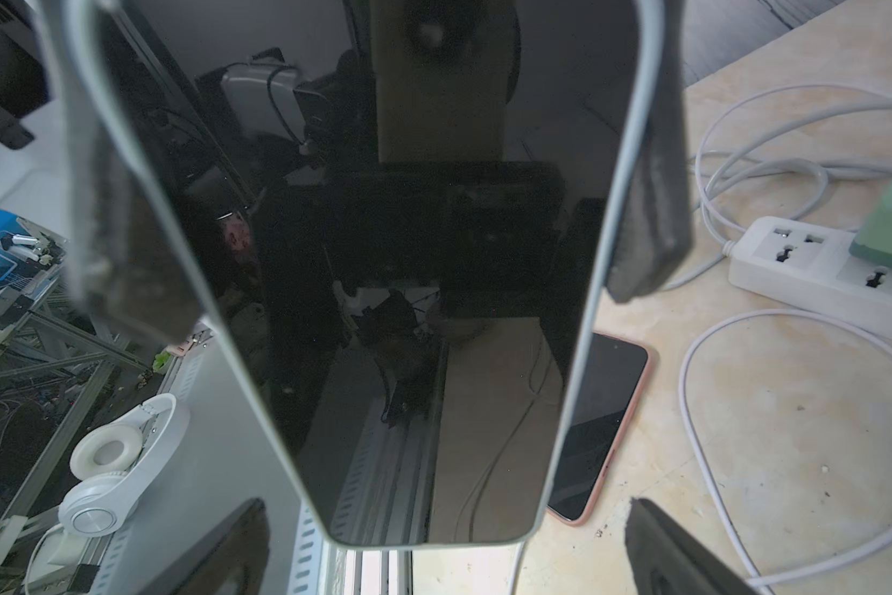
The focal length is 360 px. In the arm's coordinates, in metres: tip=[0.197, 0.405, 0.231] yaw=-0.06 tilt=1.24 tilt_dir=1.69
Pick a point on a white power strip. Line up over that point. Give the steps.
White power strip: at (794, 262)
Where the gripper would land: (610, 589)
Offset right in the picture ~ 0.182 m
Offset up in the picture ~ 0.168 m
Picture right, in the arm's axes = (cos(yaw), sin(yaw)) = (cos(-0.06), sin(-0.06)) = (0.998, -0.060)
Picture up, in the arm's axes = (-sin(yaw), cos(yaw)) = (0.060, 0.998)
Move = offset right * picture right + offset up * picture up = 0.182 * (0.998, -0.060) + 0.168 * (0.060, 0.998) = (0.192, 0.157) m
Goal = tip + move = (0.197, 0.405) + (0.192, 0.157) = (0.389, 0.562) m
Length of the move = sqrt(0.192**2 + 0.157**2) = 0.248 m
Lined up already (within 0.02 m)? 0.248 >= 0.02, so no
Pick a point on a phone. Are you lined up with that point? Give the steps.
Phone: at (618, 359)
Where the gripper would land: (610, 589)
Offset right in the picture ~ 0.049 m
Offset up in the picture ~ 0.143 m
Picture right, in the arm's axes = (cos(yaw), sin(yaw)) = (cos(-0.06), sin(-0.06)) = (0.998, -0.060)
Picture up, in the arm's axes = (-sin(yaw), cos(yaw)) = (0.060, 0.998)
Move = offset right * picture right + offset up * picture up = 0.049 * (0.998, -0.060) + 0.143 * (0.060, 0.998) = (0.057, 0.140) m
Goal = tip + move = (0.197, 0.405) + (0.057, 0.140) = (0.254, 0.545) m
Length of the move = sqrt(0.057**2 + 0.140**2) = 0.151 m
Lined up (within 0.02 m)? 0.151 >= 0.02, so no
